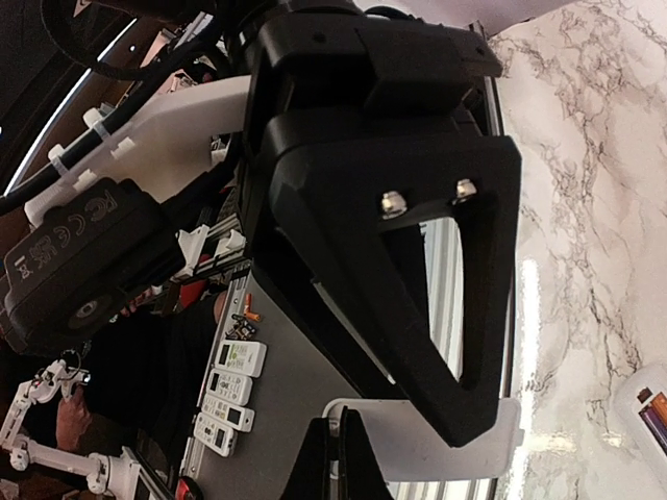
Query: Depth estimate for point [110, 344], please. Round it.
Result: ~83 centimetres
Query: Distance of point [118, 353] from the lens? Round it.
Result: ~83 centimetres
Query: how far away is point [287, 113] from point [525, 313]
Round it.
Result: ~28 centimetres
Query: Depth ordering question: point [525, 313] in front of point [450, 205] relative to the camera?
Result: no
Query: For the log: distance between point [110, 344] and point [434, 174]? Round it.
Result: ~100 centimetres
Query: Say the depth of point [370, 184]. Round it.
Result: ~7 centimetres
